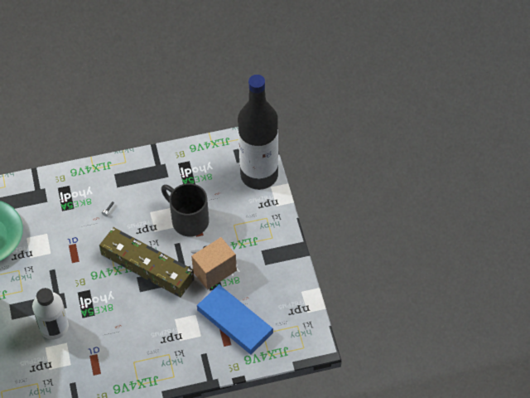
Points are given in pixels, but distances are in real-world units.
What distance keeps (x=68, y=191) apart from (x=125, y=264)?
0.713ft

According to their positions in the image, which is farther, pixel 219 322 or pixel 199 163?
pixel 199 163

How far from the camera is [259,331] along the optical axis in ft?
8.237

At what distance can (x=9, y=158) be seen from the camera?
150.11 inches

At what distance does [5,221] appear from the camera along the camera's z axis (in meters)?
2.664

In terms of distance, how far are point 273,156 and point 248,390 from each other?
3.177 ft

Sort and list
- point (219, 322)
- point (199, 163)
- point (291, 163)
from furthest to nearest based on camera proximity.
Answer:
1. point (291, 163)
2. point (199, 163)
3. point (219, 322)

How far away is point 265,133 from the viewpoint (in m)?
2.552

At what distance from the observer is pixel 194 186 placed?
2623 mm

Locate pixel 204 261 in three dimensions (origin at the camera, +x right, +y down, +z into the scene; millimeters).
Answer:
(-112, 117, 2544)

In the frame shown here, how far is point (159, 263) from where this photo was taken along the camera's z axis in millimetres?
2573

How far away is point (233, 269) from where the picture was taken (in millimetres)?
2589

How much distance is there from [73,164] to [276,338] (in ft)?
1.858

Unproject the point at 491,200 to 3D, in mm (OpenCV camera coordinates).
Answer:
(618, 3, 3719)

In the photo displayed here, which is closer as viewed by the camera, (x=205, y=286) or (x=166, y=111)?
(x=205, y=286)

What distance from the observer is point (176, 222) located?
2.622 metres

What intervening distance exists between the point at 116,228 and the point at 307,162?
1.254m
